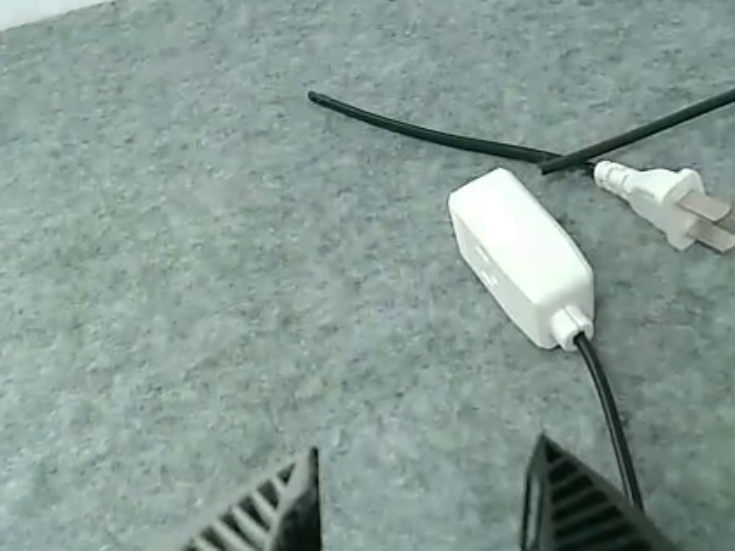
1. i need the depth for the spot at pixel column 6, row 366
From the lens, the spot at pixel column 6, row 366 is about 282 millimeters away.
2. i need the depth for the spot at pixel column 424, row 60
From the lens, the spot at pixel column 424, row 60 is about 330 millimeters away.
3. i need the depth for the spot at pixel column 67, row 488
From the lens, the spot at pixel column 67, row 488 is about 240 millimeters away.
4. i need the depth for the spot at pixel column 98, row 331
From the lens, the spot at pixel column 98, row 331 is about 280 millimeters away.
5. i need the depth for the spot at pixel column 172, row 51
From the lens, the spot at pixel column 172, row 51 is about 390 millimeters away.
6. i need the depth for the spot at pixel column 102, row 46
From the lens, the spot at pixel column 102, row 46 is about 412 millimeters away.
